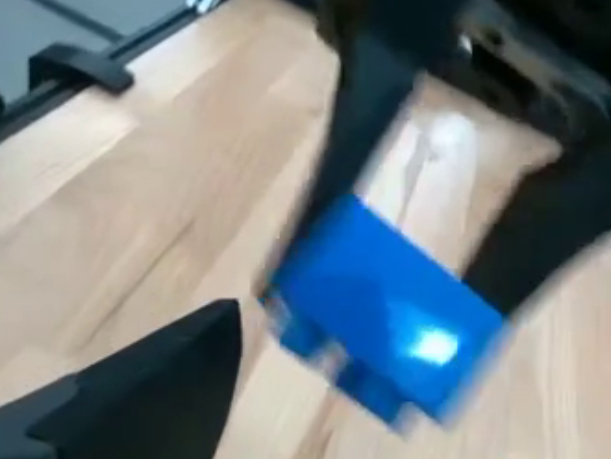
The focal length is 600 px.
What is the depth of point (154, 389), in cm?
7.5
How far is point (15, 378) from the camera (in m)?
0.240
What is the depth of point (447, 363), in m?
0.091
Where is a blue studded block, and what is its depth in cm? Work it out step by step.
Location: (369, 298)
Endpoints: (296, 252), (462, 388)
Apparent size = √((462 - 296)² + (388 - 252)²) = 215 px
Actual size ≈ 3.3 cm
Depth = focal length × actual size / apparent size = 600 × 3.3 / 215 = 9.2 cm
